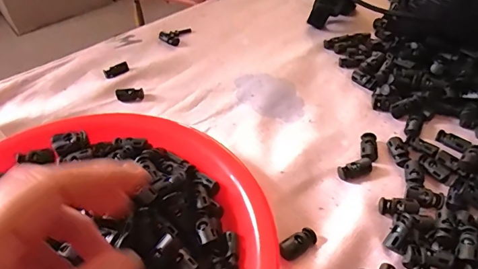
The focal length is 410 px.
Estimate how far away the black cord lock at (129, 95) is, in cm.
42.6
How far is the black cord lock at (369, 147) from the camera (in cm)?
34.8
